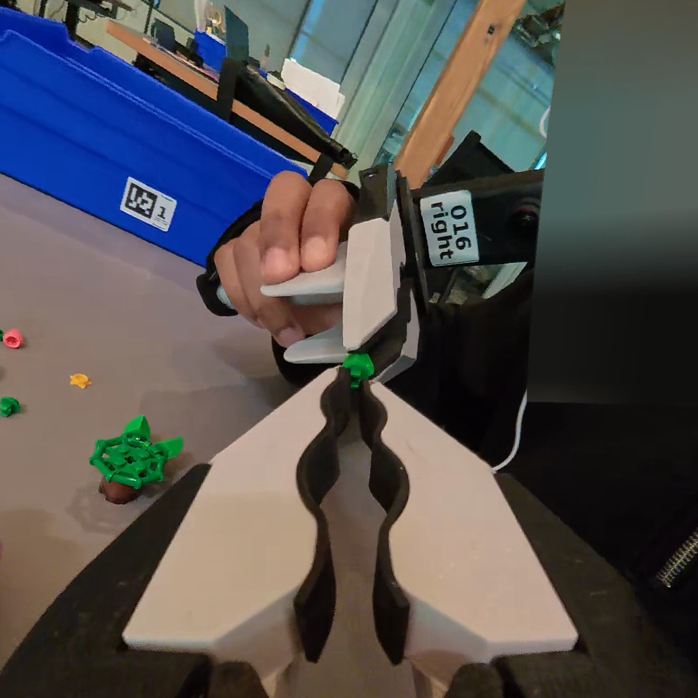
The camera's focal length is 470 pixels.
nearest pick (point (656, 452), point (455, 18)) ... Point (656, 452).
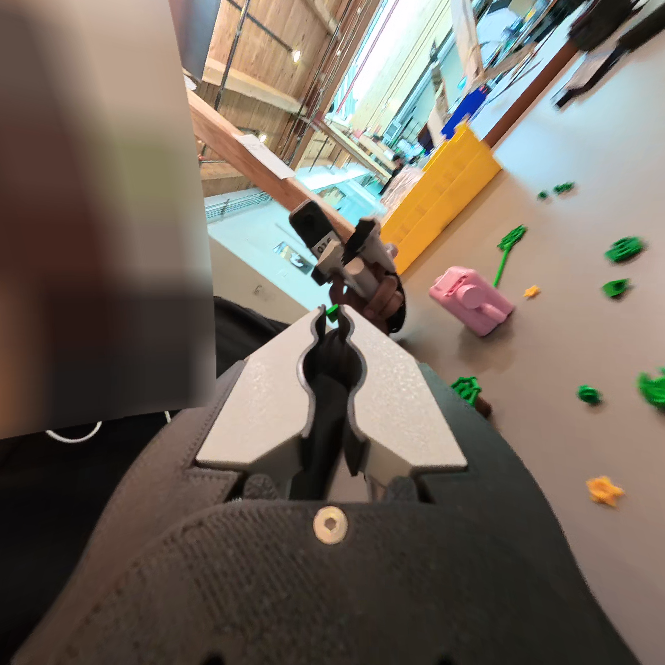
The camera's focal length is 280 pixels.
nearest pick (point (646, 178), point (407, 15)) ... Point (646, 178).
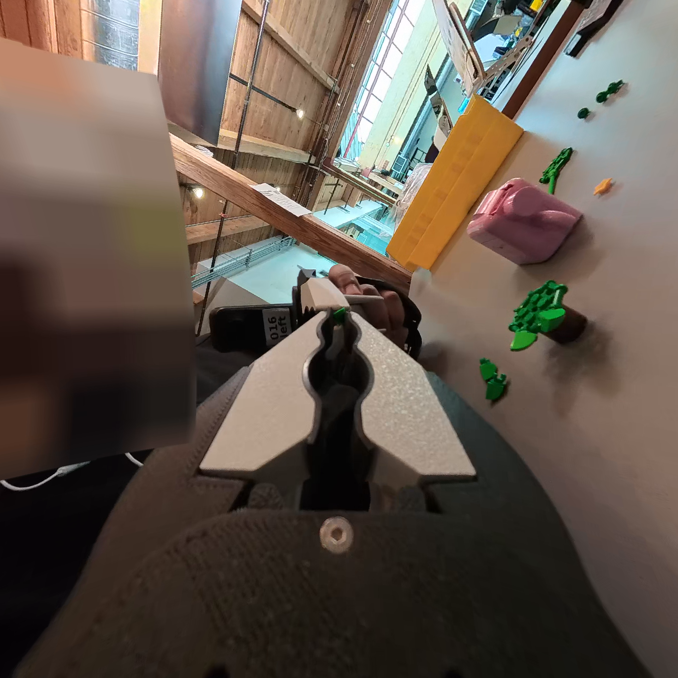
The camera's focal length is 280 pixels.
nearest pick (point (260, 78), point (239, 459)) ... Point (239, 459).
